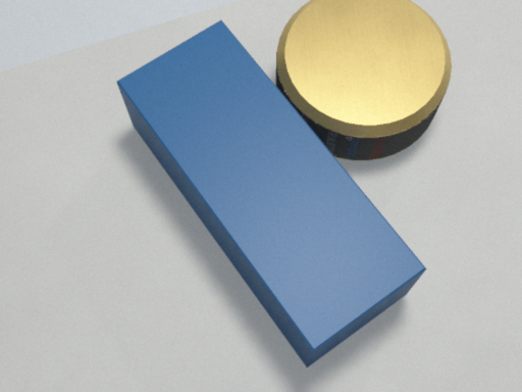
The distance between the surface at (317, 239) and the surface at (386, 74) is 9.4 cm.
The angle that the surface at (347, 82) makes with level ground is 0°.
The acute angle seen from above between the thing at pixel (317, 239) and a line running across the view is 55°.
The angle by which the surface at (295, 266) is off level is 0°.
